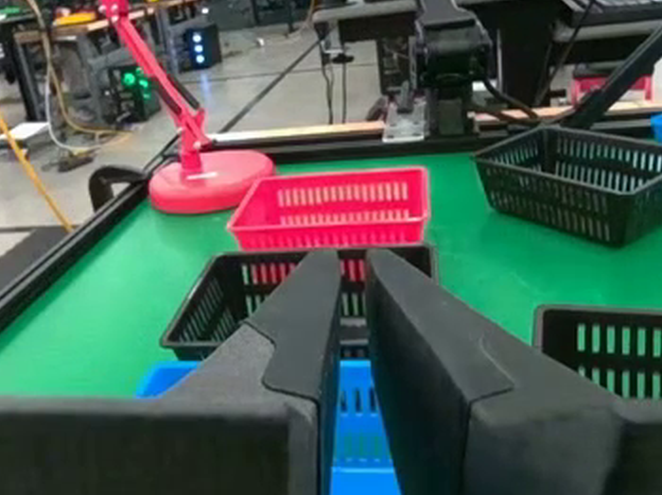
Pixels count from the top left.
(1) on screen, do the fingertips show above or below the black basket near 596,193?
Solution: below
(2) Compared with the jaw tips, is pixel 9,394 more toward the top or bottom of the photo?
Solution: bottom
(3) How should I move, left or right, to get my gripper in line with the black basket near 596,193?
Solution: right
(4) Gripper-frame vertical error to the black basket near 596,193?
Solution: down 112 mm
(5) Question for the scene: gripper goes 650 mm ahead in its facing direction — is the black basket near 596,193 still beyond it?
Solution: no
